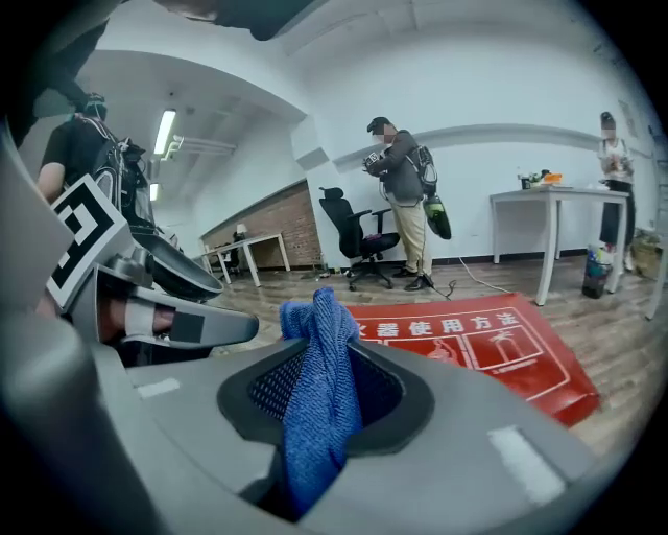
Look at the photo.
<question>Is there a person in this image? Reply YES or NO.</question>
<answer>YES</answer>
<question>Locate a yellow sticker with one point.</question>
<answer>yellow sticker not found</answer>
